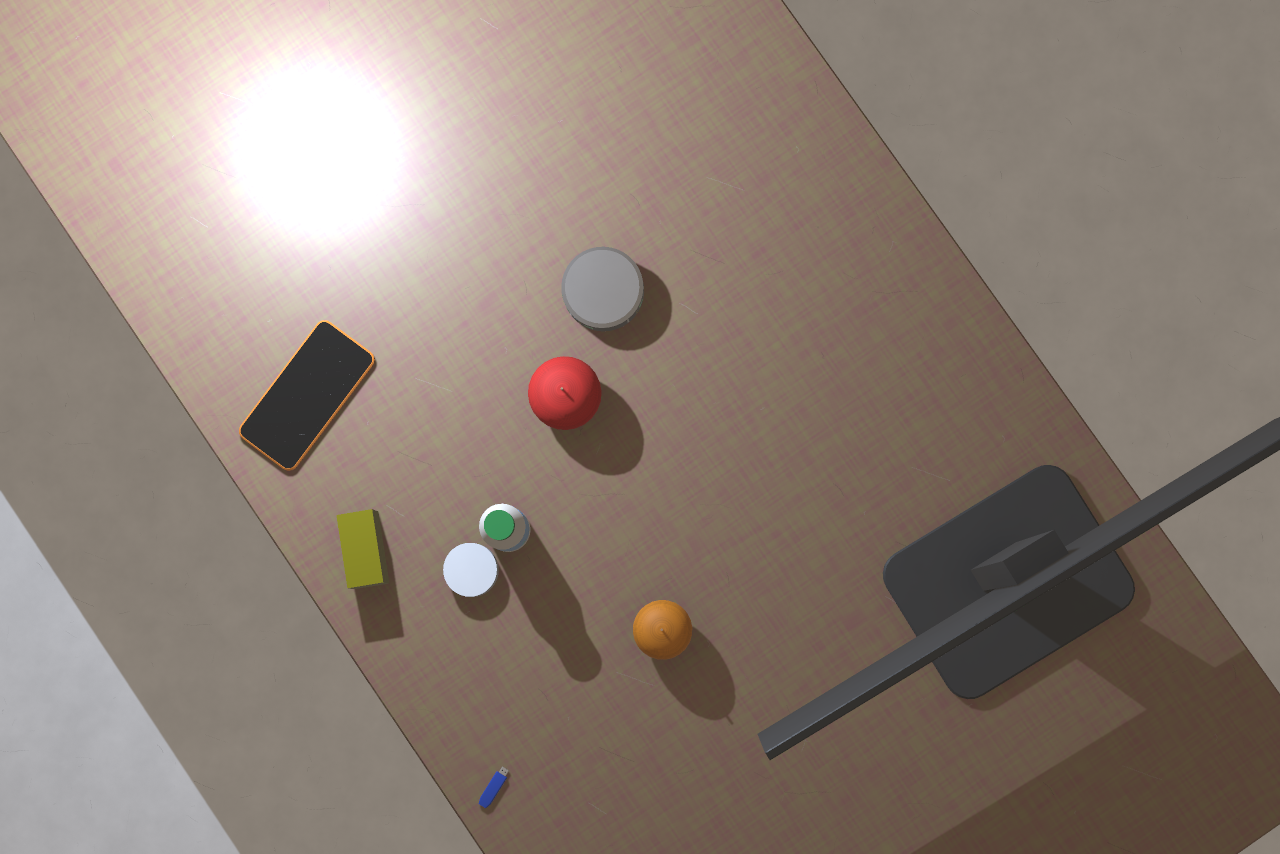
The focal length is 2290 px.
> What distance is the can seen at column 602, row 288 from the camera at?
2.37 m
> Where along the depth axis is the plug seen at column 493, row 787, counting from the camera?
2.35 m
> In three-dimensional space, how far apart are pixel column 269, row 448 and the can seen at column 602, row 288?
0.39 m
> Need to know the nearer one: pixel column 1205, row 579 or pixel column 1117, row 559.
pixel column 1117, row 559
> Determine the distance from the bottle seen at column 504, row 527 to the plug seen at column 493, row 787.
0.28 m
